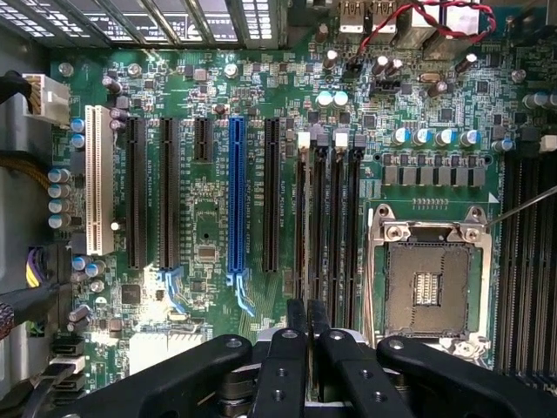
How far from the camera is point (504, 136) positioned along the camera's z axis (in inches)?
7.95

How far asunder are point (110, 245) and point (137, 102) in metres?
0.09

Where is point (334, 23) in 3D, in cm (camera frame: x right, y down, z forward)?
(3.3, -11.0, 19.8)

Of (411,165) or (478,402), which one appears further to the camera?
(411,165)

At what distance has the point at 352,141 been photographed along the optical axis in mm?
202

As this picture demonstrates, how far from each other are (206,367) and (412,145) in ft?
0.56

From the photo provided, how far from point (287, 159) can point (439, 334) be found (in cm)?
14.1

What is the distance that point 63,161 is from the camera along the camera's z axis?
0.673 feet

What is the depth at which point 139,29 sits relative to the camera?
0.20 meters

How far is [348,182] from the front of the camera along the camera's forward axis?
0.20 metres

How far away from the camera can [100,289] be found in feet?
0.69

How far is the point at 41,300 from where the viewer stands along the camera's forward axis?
0.498 feet

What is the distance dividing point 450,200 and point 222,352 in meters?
0.17

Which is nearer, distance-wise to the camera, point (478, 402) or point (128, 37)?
point (478, 402)

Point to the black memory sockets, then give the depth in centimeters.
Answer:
(338,226), 20.4 centimeters

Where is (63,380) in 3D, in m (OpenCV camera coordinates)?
(-0.128, 0.100, 0.203)

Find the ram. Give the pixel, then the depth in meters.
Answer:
(303,226), 0.204 meters

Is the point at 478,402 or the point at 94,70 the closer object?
the point at 478,402

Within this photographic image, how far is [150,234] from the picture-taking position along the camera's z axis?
207 mm
